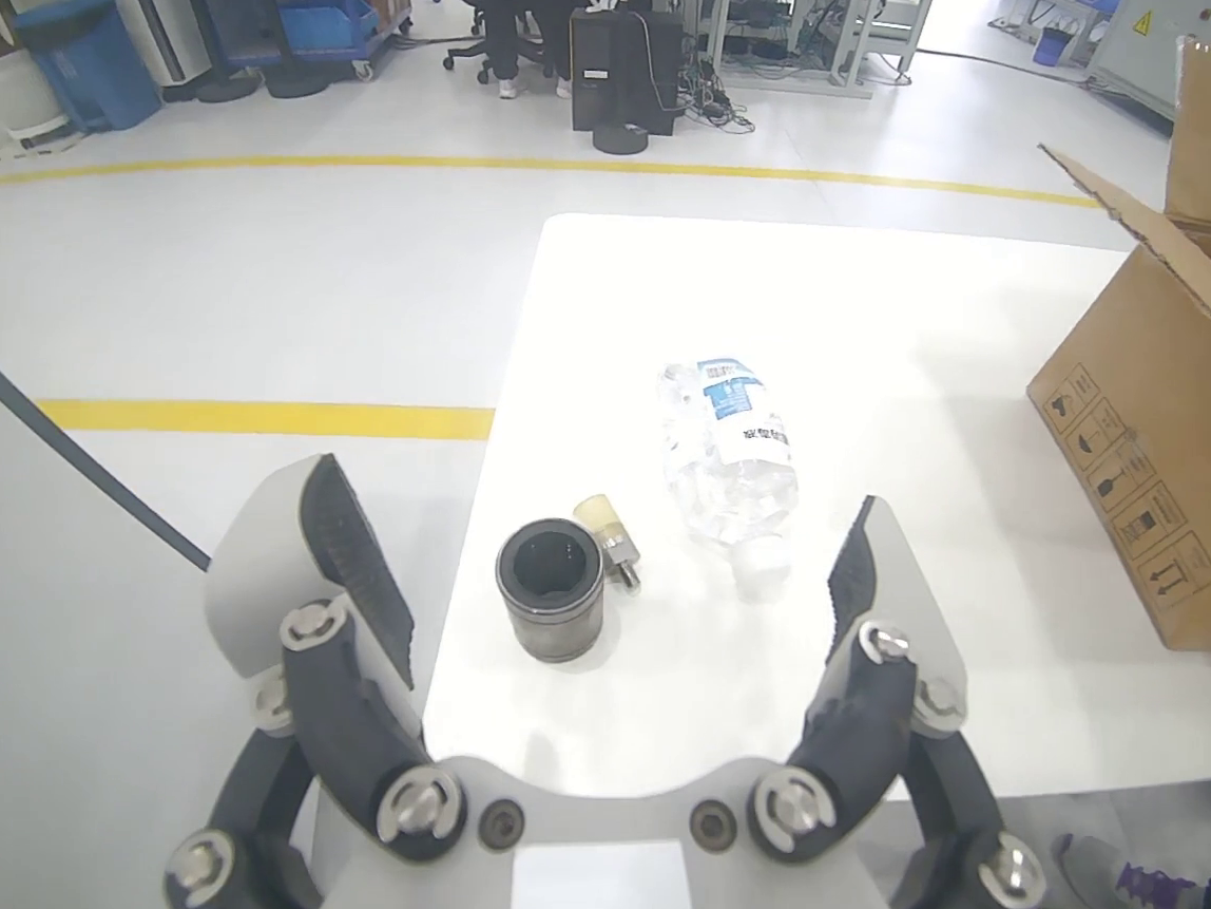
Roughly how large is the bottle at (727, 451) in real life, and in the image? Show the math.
True span ~ 15.8 cm
Edge pixels: (717, 359), (745, 598)
Span in the image = sqrt((745 - 717)**2 + (598 - 359)**2) = 241 px
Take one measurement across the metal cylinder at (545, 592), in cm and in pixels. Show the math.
True span ~ 4.6 cm
Edge pixels: (506, 607), (602, 572)
Span in the image = sqrt((602 - 506)**2 + (607 - 572)**2) = 102 px
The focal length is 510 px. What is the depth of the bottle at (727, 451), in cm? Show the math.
Distance from the camera = focal length * true span / span in the image = 510 * 15.8 / 241 = 33.4 cm
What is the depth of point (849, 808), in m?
0.064
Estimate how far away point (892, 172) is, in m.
2.259
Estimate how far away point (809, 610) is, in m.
0.303
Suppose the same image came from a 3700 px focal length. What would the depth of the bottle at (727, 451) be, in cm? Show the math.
Distance from the camera = focal length * true span / span in the image = 3700 * 15.8 / 241 = 242.6 cm
